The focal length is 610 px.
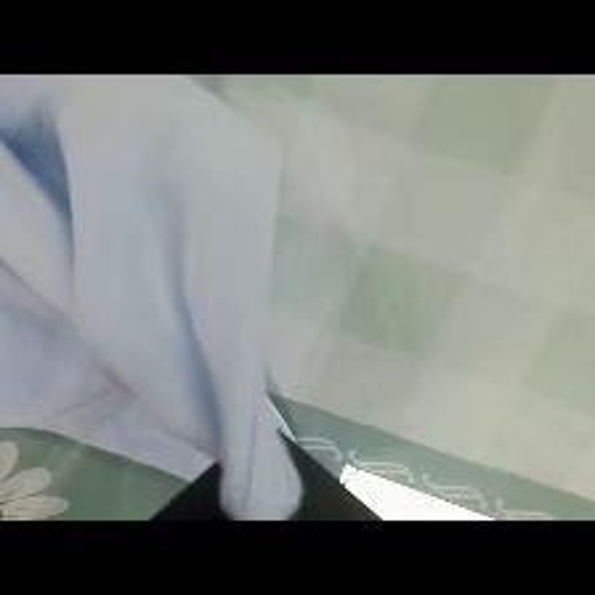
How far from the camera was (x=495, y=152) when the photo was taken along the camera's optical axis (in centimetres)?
23.1

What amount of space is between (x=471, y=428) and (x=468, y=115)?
14.0 cm

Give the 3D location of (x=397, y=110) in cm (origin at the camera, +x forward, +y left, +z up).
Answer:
(23.0, -5.2, 8.3)

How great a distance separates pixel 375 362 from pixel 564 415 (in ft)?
0.286

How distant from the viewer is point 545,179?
23.3cm

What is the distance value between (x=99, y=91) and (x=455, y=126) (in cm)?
13.7

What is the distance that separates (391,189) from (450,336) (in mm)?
70

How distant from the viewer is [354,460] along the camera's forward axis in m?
0.303

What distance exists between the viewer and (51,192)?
0.247m

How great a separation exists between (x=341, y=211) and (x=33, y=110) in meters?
0.129

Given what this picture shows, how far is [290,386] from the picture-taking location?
289 millimetres

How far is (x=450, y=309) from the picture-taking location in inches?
10.27

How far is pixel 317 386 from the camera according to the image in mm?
287

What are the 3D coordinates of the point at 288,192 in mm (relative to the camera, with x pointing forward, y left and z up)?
(249, -12, 56)

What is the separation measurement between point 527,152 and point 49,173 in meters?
0.186

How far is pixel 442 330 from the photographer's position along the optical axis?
10.46 inches

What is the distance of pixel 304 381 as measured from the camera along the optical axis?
0.943 ft

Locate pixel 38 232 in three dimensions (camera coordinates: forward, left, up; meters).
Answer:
(0.250, 0.090, 0.040)
